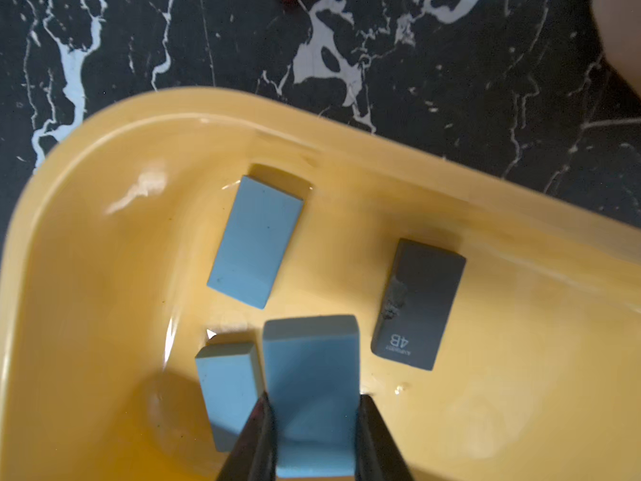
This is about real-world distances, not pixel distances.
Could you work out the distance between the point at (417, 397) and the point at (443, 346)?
1.0 in
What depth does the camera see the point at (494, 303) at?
5.0 in
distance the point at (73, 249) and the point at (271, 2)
4.0 in
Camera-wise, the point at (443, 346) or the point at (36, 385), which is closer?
the point at (36, 385)
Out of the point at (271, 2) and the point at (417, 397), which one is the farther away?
the point at (417, 397)
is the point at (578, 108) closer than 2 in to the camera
no
